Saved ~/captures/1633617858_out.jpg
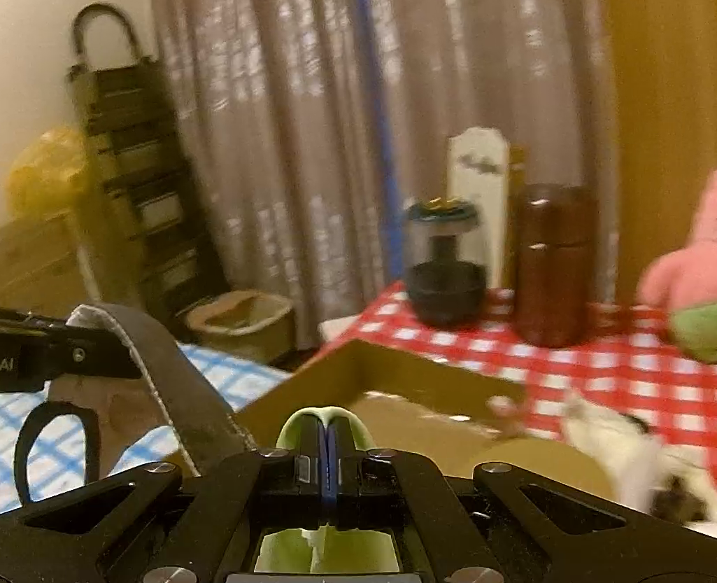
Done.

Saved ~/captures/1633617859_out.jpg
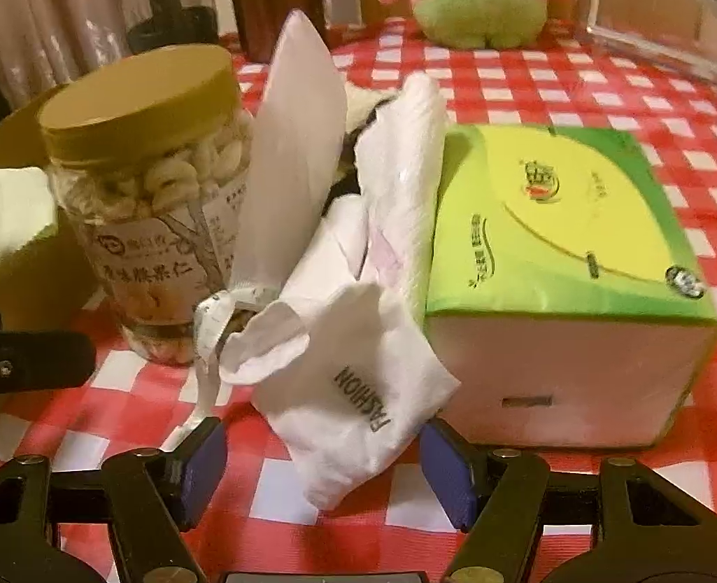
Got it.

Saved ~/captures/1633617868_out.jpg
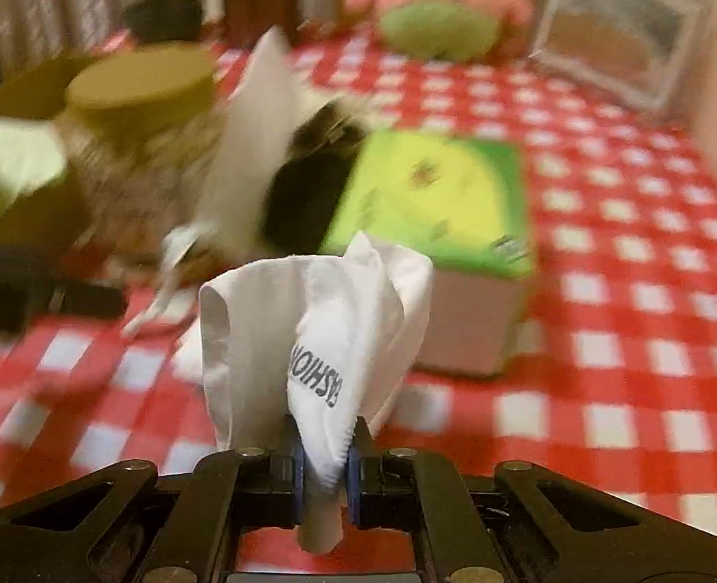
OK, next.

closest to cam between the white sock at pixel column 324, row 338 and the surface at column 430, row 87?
The white sock at pixel column 324, row 338.

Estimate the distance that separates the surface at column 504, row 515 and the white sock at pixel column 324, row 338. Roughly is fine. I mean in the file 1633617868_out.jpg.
62 mm.

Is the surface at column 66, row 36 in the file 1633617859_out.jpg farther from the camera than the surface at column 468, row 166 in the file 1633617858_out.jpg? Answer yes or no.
Yes.

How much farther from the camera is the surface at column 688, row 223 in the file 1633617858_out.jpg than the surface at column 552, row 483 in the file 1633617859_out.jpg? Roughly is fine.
541 mm.

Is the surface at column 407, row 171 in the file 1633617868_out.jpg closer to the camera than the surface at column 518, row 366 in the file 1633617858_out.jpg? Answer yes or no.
Yes.

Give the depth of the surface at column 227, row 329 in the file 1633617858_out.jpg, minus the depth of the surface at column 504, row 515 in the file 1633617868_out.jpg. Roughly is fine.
1892 mm.

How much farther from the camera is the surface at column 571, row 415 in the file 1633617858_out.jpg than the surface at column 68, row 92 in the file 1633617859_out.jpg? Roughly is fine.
283 mm.

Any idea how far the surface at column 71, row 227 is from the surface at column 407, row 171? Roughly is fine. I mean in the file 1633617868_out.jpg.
256 mm.

